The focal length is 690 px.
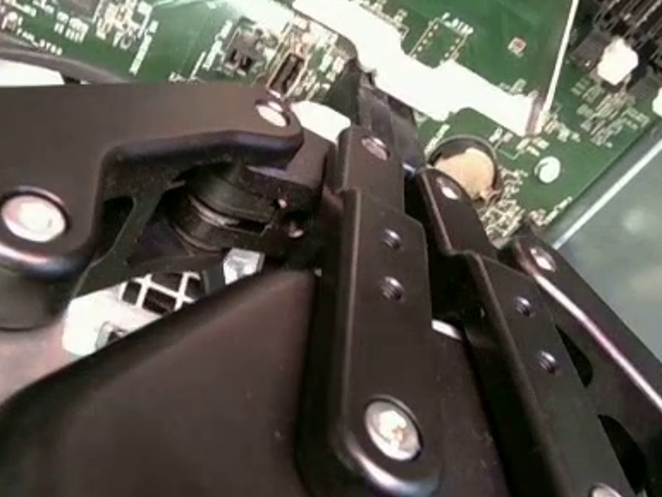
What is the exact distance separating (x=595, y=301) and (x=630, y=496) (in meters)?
0.053

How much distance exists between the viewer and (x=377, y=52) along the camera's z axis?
0.636 feet

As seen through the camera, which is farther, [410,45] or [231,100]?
[410,45]

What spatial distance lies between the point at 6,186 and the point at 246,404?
0.035 meters

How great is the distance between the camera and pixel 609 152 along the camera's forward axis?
21.5 cm

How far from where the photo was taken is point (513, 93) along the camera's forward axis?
20.2 centimetres

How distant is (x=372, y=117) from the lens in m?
0.148

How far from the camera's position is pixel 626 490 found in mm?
79

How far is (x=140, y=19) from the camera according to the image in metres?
0.188

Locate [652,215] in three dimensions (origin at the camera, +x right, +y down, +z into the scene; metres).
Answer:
(0.094, -0.010, 0.200)

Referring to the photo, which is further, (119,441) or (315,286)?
(315,286)

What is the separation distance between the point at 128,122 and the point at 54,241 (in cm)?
2.9

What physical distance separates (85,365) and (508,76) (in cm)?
16.4

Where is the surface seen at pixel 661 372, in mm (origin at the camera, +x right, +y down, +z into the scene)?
(55, 21, 115)

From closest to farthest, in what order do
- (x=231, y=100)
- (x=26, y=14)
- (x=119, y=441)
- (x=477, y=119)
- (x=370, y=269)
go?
(x=119, y=441), (x=370, y=269), (x=231, y=100), (x=26, y=14), (x=477, y=119)

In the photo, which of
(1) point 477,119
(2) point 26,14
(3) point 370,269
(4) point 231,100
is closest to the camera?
(3) point 370,269

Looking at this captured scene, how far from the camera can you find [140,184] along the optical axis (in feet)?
0.315

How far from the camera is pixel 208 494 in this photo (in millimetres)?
61

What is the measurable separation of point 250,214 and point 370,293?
39mm

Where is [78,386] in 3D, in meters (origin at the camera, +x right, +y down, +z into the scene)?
(-0.024, 0.013, 0.063)

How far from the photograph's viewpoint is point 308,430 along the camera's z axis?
70 millimetres

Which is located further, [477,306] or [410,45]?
[410,45]
